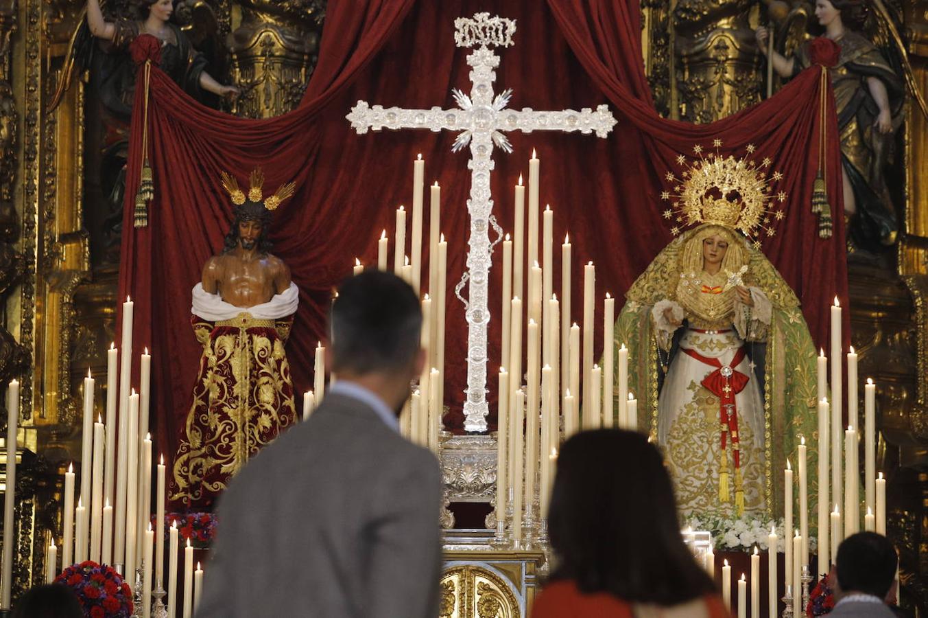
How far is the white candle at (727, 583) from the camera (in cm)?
1253.1
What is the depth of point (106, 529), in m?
12.812
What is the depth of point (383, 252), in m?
13.703
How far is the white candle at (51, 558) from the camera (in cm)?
1310.9
